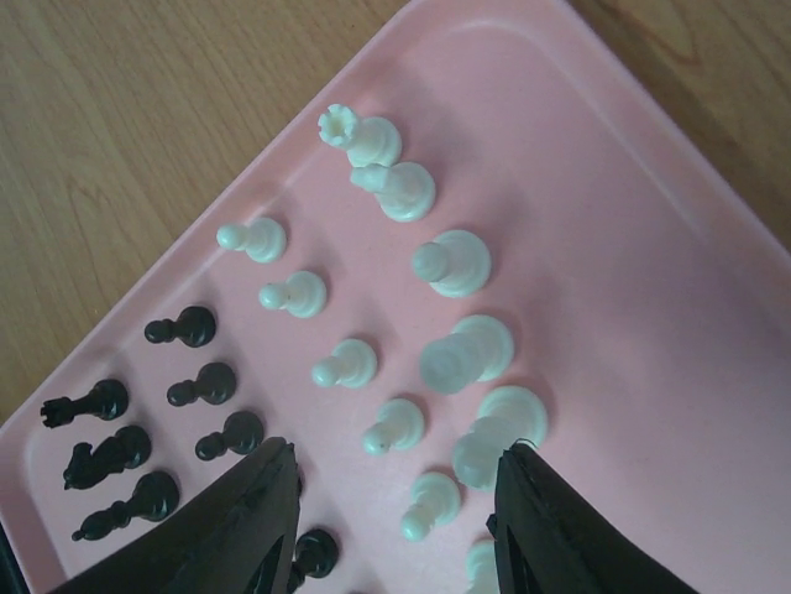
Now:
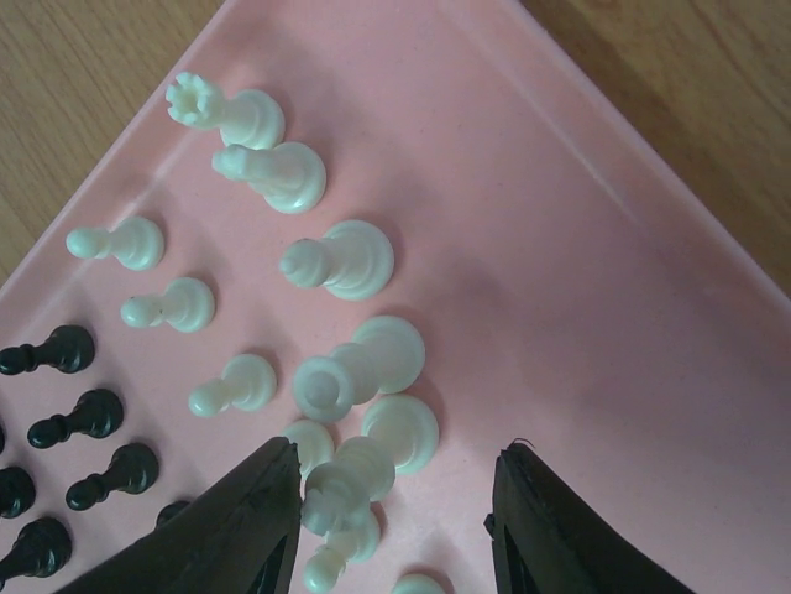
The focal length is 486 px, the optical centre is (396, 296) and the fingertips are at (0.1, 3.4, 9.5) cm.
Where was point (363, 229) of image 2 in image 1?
[468, 238]
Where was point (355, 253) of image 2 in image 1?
[461, 257]
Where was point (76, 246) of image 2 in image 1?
[224, 239]
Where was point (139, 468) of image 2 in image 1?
[249, 431]
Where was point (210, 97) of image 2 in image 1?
[355, 124]
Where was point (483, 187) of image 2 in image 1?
[574, 208]
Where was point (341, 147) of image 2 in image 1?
[451, 168]
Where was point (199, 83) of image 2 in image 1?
[347, 113]
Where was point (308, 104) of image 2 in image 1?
[424, 131]
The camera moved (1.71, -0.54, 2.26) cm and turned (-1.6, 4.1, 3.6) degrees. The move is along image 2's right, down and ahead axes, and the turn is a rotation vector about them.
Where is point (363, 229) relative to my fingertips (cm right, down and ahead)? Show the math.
Same point in image 1: (468, 238)
Lens distortion: small
Without the rotation = (468, 238) rotated by (1.6, -4.1, -3.6) degrees = (429, 221)
Disparity in x = 429 − 363 = 66 px
Pixels from centre = 429 − 396 = 33 px
Depth = (focal length × move right − pixels from centre × move ahead) / disparity = (486 × 1.71 − 33 × 2.26) / 66 = (831.06 − 74.58) / 66 = 756.48 / 66 = 11.5 cm
Right of the camera = (x − centre x) × depth / focal length = (363 − 396) × 11.5 / 486 = -0.8 cm
Down from the camera = (y − centre y) × depth / focal length = (229 − 296) × 11.5 / 486 = -1.6 cm
Offset = (right, down, depth) − fingertips = (-0.8, -1.6, 11.5) − (0.1, 3.4, 9.5) = (-0.9, -5.0, 2.0) cm
Between the fingers? no
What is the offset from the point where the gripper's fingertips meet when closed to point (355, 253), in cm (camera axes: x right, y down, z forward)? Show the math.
Same point in image 1: (461, 257)
Lens distortion: small
Without the rotation = (461, 257) rotated by (1.6, -4.1, -3.6) degrees = (423, 241)
Disparity in x = 423 − 355 = 68 px
Pixels from centre = 423 − 396 = 27 px
Depth = (focal length × move right − pixels from centre × move ahead) / disparity = (486 × 1.71 − 27 × 2.26) / 68 = (831.06 − 61.02) / 68 = 770.04 / 68 = 11.3 cm
Right of the camera = (x − centre x) × depth / focal length = (355 − 396) × 11.3 / 486 = -1.0 cm
Down from the camera = (y − centre y) × depth / focal length = (253 − 296) × 11.3 / 486 = -1.0 cm
Offset = (right, down, depth) − fingertips = (-1.0, -1.0, 11.3) − (0.1, 3.4, 9.5) = (-1.1, -4.4, 1.8) cm
Between the fingers? no
